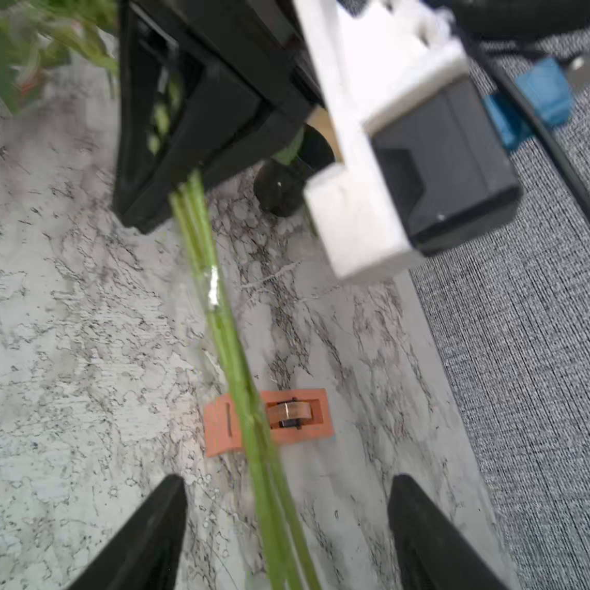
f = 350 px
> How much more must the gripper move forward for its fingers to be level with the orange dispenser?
Approximately 19.0 cm.
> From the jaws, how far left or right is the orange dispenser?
Right: 0.4 cm.
